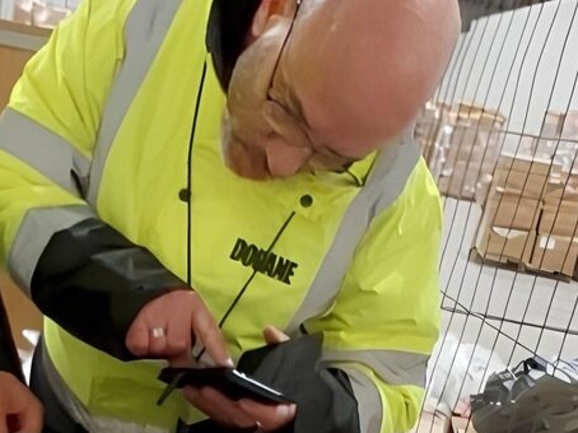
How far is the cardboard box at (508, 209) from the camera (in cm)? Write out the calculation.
Opposite edges: (484, 203), (539, 216)
Real span ≈ 24.2 cm
Span in pixels = √((539 − 484)² + (216 − 203)²) = 57 px
Focal length ≈ 800 px
Distance from the camera = focal length × real span ÷ span in pixels = 800 × 24.2 ÷ 57 = 339.6 cm
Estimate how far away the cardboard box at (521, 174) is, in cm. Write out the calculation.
Opposite edges: (497, 160), (559, 174)
Real span ≈ 24.5 cm
Span in pixels = √((559 − 497)² + (174 − 160)²) = 64 px
Distance from the camera = focal length × real span ÷ span in pixels = 800 × 24.5 ÷ 64 = 306.2 cm
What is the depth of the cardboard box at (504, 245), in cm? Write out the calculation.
Opposite edges: (475, 242), (531, 249)
Real span ≈ 28.2 cm
Span in pixels = √((531 − 475)² + (249 − 242)²) = 56 px
Distance from the camera = focal length × real span ÷ span in pixels = 800 × 28.2 ÷ 56 = 402.9 cm
